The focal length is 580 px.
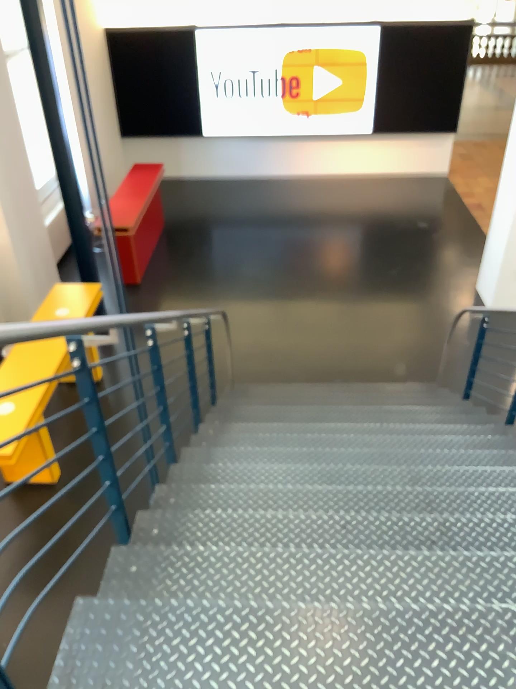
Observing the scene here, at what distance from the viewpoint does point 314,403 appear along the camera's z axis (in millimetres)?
4648

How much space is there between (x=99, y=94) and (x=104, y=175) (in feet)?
0.92

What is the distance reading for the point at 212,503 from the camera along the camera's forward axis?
2465 mm

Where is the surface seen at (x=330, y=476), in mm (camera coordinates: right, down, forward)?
(355, 670, 2799)

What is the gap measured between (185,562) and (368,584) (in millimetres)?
597

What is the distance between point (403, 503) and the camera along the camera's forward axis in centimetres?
243

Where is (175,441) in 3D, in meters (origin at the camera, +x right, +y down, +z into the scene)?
(-0.49, 0.62, 3.46)

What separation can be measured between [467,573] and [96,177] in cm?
187

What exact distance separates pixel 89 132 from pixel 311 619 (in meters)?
1.77

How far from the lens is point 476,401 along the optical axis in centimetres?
472

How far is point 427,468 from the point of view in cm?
290

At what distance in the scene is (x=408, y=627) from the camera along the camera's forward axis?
1525 millimetres

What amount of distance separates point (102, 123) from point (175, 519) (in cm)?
153

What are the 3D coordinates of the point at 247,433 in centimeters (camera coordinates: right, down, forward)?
(-6, 63, 382)

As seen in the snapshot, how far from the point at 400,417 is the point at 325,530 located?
218 cm

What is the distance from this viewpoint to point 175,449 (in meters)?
3.37

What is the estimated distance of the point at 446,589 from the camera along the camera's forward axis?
171 cm

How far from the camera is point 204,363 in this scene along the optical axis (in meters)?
4.33
